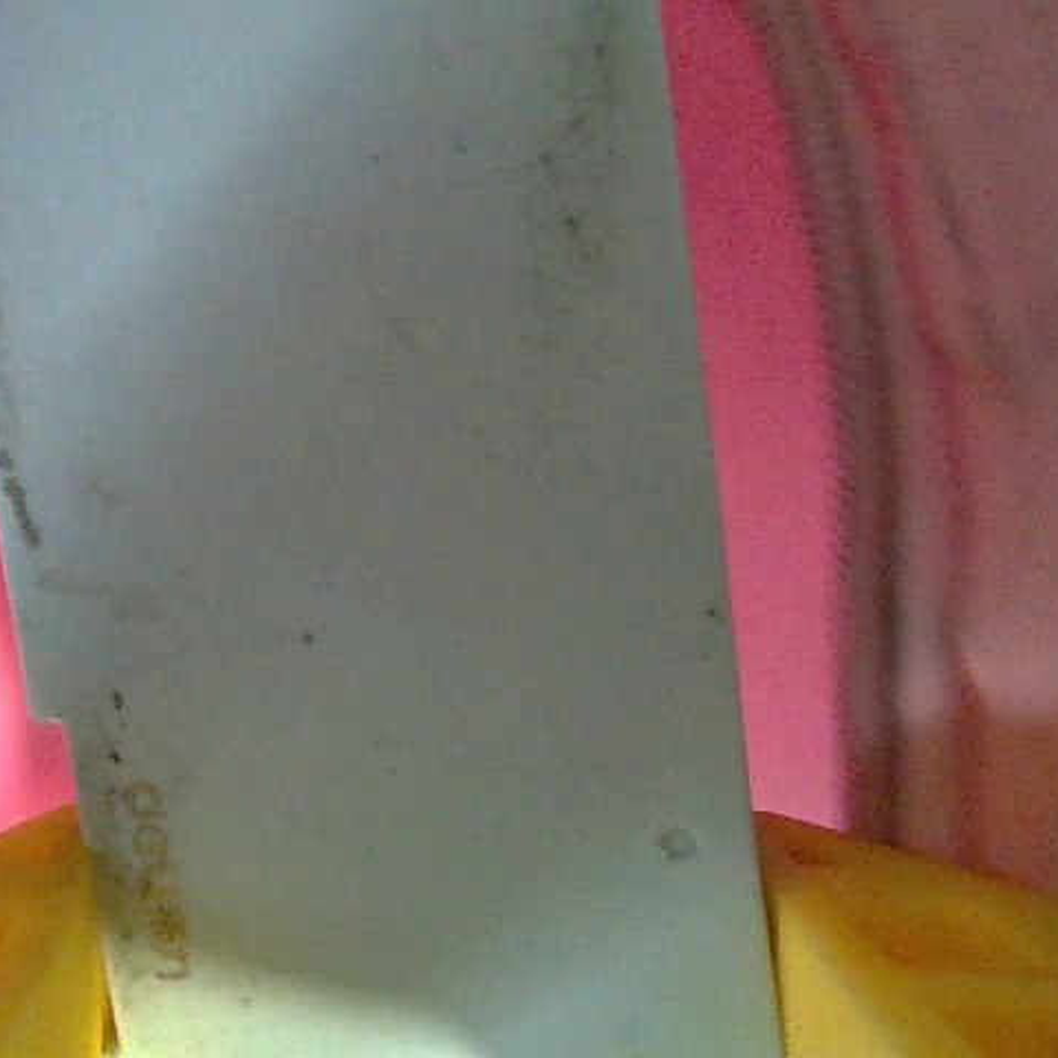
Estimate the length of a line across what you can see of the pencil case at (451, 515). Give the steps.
Actual size ≈ 5.8 cm
Endpoints: (8, 571), (715, 483)
Size in pixels = sqrt((715 - 8)^2 + (571 - 483)^2) = 712 px
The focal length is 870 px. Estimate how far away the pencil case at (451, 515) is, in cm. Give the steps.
Distance from the camera = focal length * actual size / size in pixels = 870 * 5.8 / 712 = 7.1 cm
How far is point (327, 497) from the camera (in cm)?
7.0
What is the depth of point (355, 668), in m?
0.071
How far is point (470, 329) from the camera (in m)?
0.069
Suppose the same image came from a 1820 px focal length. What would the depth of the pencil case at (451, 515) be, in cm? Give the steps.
Distance from the camera = focal length * actual size / size in pixels = 1820 * 5.8 / 712 = 14.8 cm
